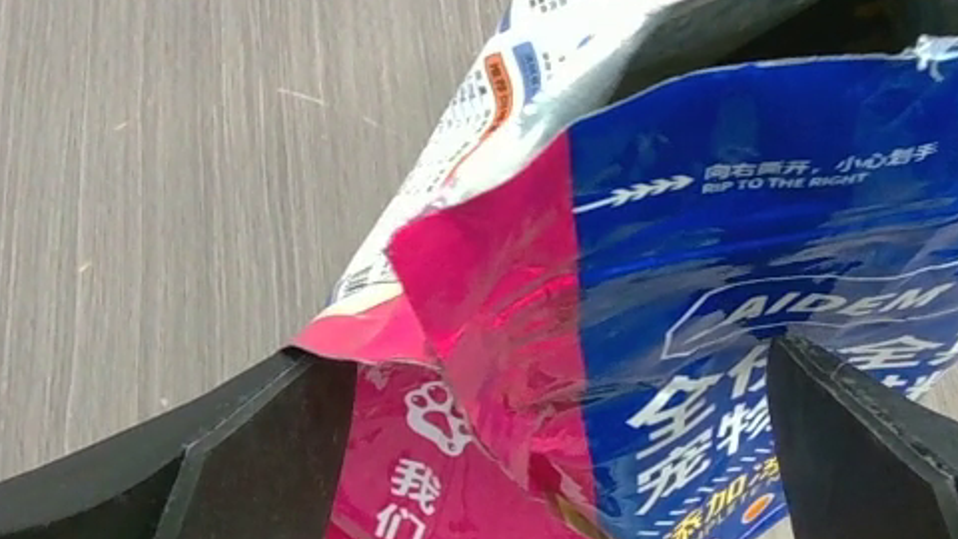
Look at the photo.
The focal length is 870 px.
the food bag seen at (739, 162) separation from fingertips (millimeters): 50
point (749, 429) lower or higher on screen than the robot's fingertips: lower
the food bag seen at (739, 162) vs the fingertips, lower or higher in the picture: higher
